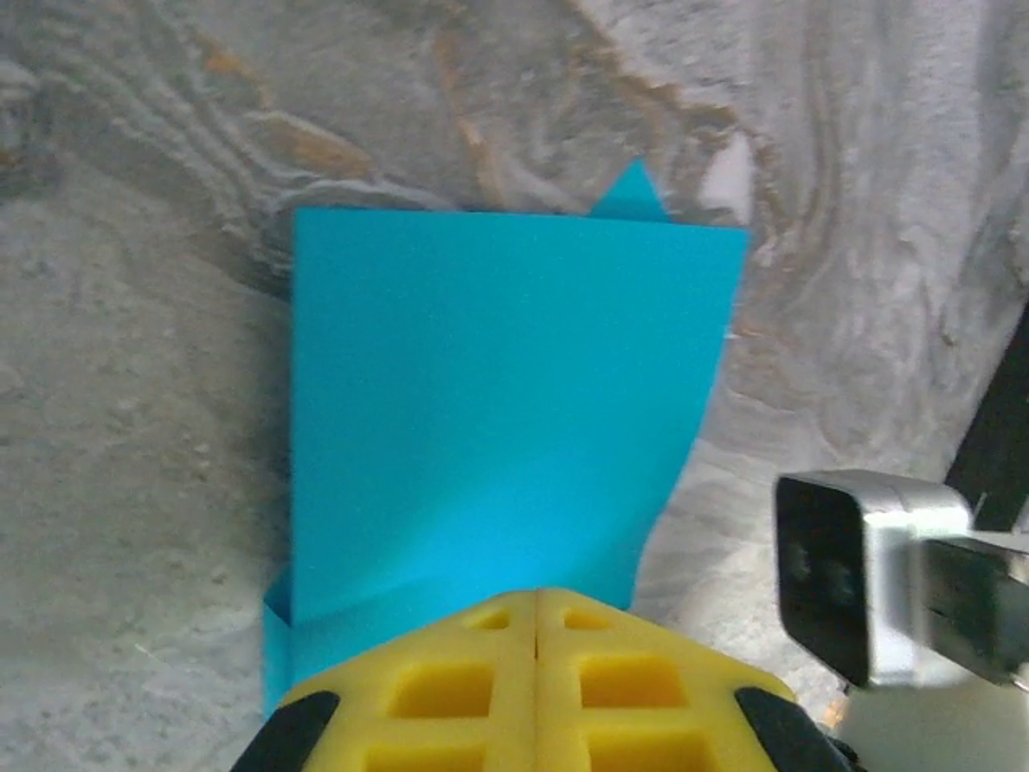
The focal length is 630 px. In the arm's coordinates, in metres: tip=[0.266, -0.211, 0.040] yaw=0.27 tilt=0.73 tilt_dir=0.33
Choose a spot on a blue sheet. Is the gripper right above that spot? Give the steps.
Blue sheet: pixel (505, 370)
Going straight down, the gripper lands at: (438, 546)
Offset right in the image ~ 0.015 m
Offset up in the image ~ 0.029 m
Image right, in the arm's axes = (cos(yaw), sin(yaw)) = (cos(0.27), sin(0.27)) = (0.964, 0.267)
Image up, in the arm's axes = (-sin(yaw), cos(yaw)) = (-0.267, 0.964)
Move = offset right * image right + offset up * image up = 0.015 * (0.964, 0.267) + 0.029 * (-0.267, 0.964) = (0.007, 0.032) m
Goal = tip + move = (0.266, -0.211) + (0.007, 0.032) = (0.273, -0.179) m
Length of the move = sqrt(0.007**2 + 0.032**2) = 0.033 m
Lined up (within 0.02 m)? 0.033 >= 0.02, so no
